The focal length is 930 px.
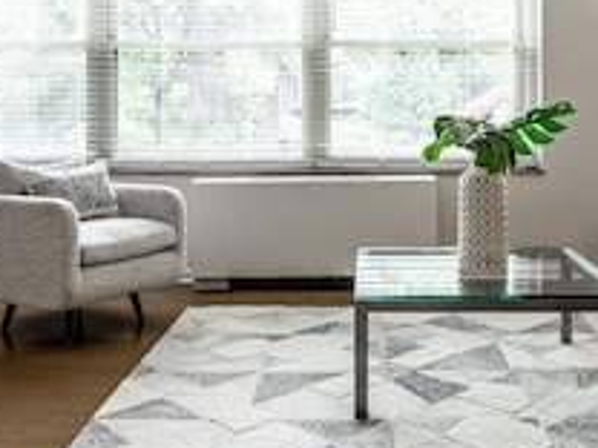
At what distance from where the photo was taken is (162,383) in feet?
11.2

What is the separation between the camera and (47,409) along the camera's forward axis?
320cm

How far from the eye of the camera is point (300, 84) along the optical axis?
5462 millimetres

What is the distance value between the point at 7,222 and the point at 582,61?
3.19 meters

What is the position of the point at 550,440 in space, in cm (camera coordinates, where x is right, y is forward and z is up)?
(74, 269, -63)

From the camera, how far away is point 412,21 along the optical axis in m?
5.38

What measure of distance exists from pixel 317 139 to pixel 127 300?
1.41m

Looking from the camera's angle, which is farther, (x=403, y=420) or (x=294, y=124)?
(x=294, y=124)

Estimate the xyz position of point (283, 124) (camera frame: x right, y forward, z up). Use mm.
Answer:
(-82, 5488, 587)

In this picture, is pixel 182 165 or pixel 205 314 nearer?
pixel 205 314

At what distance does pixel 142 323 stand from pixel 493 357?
168cm

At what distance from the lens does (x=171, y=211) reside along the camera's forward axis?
4.64 m

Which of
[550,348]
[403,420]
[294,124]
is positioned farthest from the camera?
[294,124]

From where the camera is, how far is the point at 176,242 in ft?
15.0

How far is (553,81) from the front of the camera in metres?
5.20

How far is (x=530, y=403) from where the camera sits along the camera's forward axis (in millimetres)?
3043

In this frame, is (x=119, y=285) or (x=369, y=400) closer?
(x=369, y=400)

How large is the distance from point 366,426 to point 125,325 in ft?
6.02

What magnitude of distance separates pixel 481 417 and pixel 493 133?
1008mm

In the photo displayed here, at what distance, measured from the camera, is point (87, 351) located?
155 inches

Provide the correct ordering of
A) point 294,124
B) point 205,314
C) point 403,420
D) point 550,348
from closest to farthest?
point 403,420, point 550,348, point 205,314, point 294,124

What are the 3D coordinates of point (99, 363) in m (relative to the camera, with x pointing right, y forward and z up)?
(-0.76, 3.76, -0.54)

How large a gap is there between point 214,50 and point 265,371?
253 cm
